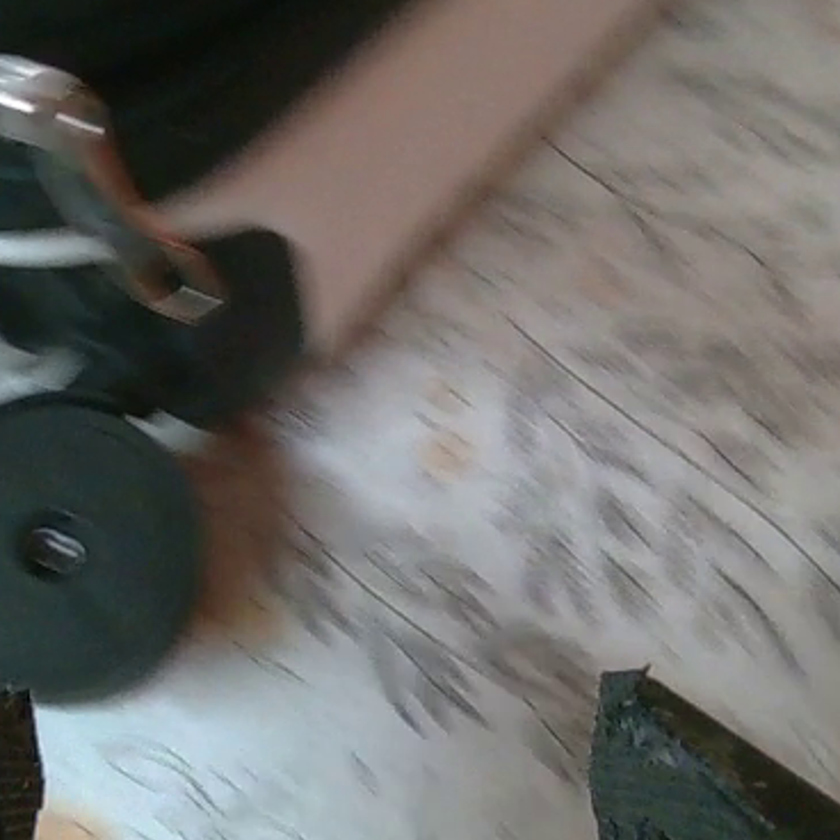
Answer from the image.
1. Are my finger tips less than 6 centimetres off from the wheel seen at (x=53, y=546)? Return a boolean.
False
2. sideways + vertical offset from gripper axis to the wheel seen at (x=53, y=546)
4.9 centimetres to the left, 2.4 centimetres down
